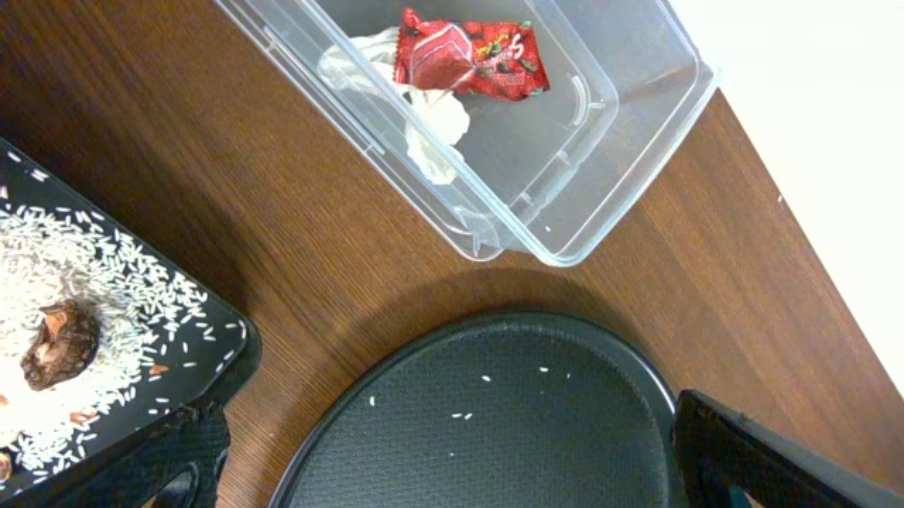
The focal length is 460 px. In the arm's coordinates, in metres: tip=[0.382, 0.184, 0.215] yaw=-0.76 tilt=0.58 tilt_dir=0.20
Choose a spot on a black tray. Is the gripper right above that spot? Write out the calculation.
Black tray: at (48, 192)
Spot straight below the gripper: (332, 306)
Offset right in the picture ~ -0.150 m
Offset up in the picture ~ 0.065 m
Picture right, in the arm's axes = (cos(yaw), sin(yaw)) = (cos(-0.76), sin(-0.76)) = (0.725, -0.689)
Picture up, in the arm's axes = (-sin(yaw), cos(yaw)) = (0.689, 0.725)
Move = offset right * picture right + offset up * picture up = -0.150 * (0.725, -0.689) + 0.065 * (0.689, 0.725) = (-0.064, 0.150) m
Goal = tip + move = (0.382, 0.184) + (-0.064, 0.150) = (0.318, 0.334) m
Distance to move = sqrt((-0.064)**2 + 0.150**2) = 0.163 m
Lined up (within 0.02 m)? 0.163 >= 0.02, so no
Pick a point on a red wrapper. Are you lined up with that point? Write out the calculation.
Red wrapper: at (469, 57)
Spot straight below the gripper: (332, 306)
Offset right in the picture ~ 0.082 m
Offset up in the picture ~ 0.166 m
Picture right, in the arm's axes = (cos(yaw), sin(yaw)) = (cos(-0.76), sin(-0.76)) = (0.725, -0.689)
Picture up, in the arm's axes = (-sin(yaw), cos(yaw)) = (0.689, 0.725)
Move = offset right * picture right + offset up * picture up = 0.082 * (0.725, -0.689) + 0.166 * (0.689, 0.725) = (0.174, 0.064) m
Goal = tip + move = (0.382, 0.184) + (0.174, 0.064) = (0.556, 0.248) m
Distance to move = sqrt(0.174**2 + 0.064**2) = 0.185 m
Lined up (within 0.02 m)? 0.185 >= 0.02, so no
